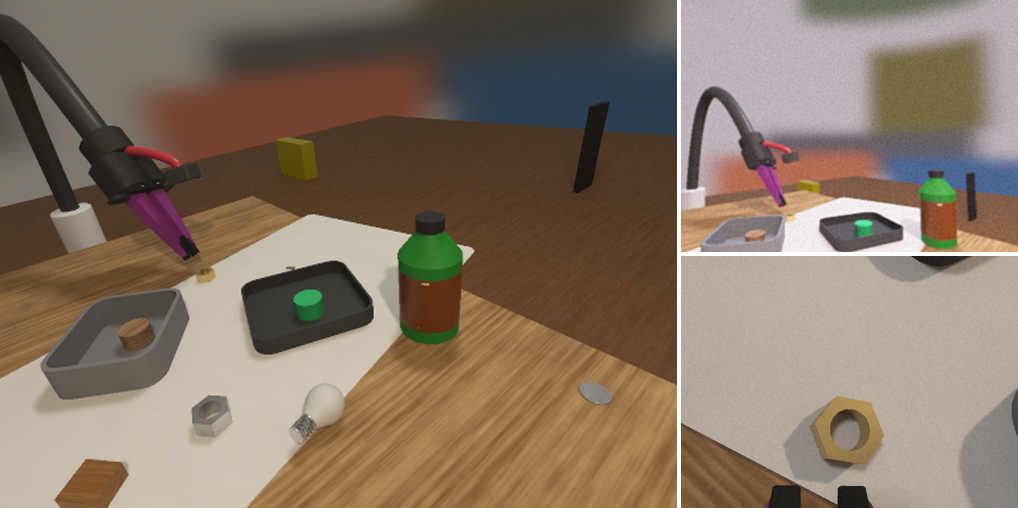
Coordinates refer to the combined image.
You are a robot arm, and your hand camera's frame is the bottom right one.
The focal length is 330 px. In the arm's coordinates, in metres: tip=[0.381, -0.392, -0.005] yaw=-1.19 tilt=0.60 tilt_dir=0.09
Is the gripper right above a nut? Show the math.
Nut: at (864, 423)
Spot straight below the gripper: (804, 491)
Error right in the image ≈ 0.025 m
Error up in the image ≈ 0.029 m
Image right, in the arm's axes = (cos(yaw), sin(yaw)) = (cos(-1.19), sin(-1.19)) = (0.372, -0.928)
Image up, in the arm's axes = (-sin(yaw), cos(yaw)) = (0.928, 0.372)
Move = error right · image right + error up · image up = 0.025 · (0.372, -0.928) + 0.029 · (0.928, 0.372) = (0.036, -0.012) m
Target = tip + move = (0.381, -0.392) + (0.036, -0.012) = (0.417, -0.404) m
Length of the move = √(0.036² + (-0.012)²) = 0.038 m
Lined up (within 0.02 m)? 0.038 ≥ 0.02, so no
